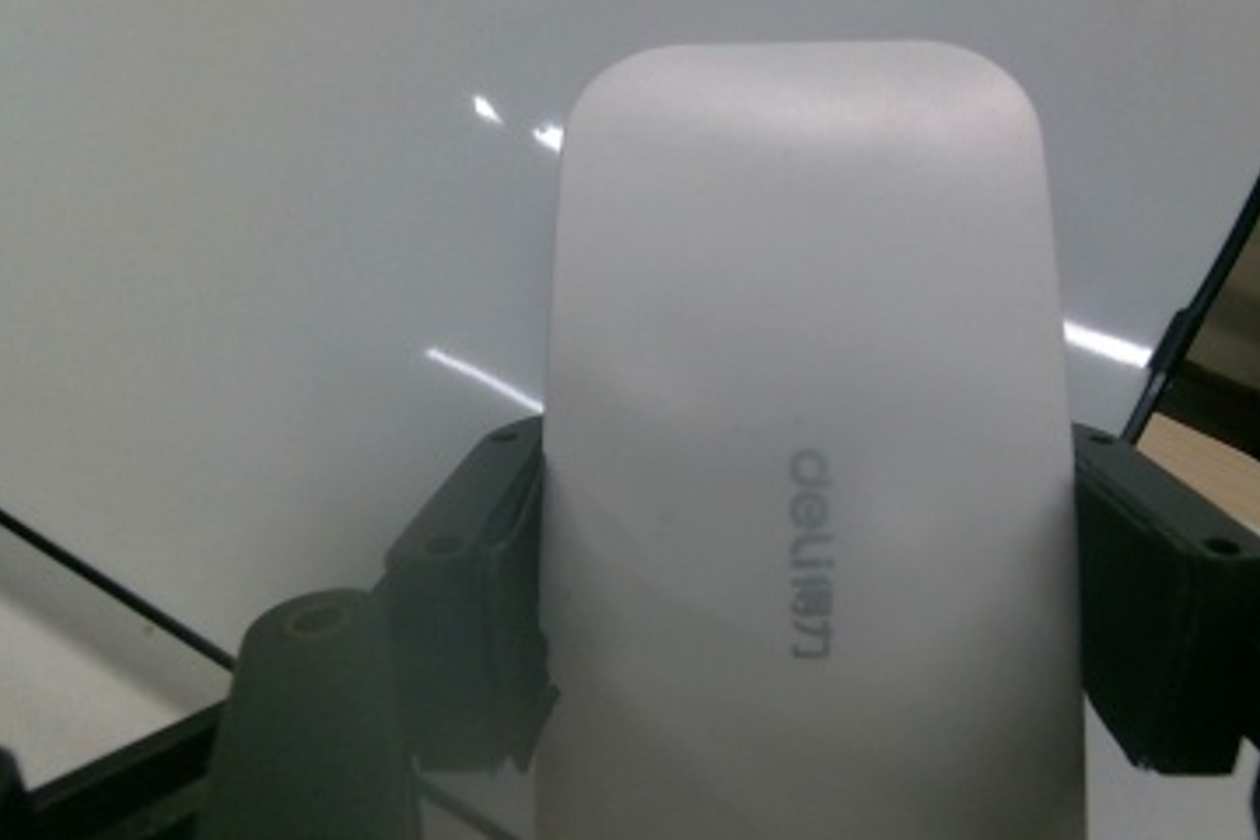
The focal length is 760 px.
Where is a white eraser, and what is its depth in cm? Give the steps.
Position in the image: (810, 600)
Edge pixels: (547, 441), (1069, 441)
Size in pixels = 1069 - 547 = 522 px
Physical size ~ 5.9 cm
Depth = focal length * physical size / size in pixels = 760 * 5.9 / 522 = 8.6 cm
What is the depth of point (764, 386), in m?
0.085
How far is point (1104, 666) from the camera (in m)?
0.081
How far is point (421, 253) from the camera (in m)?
0.158
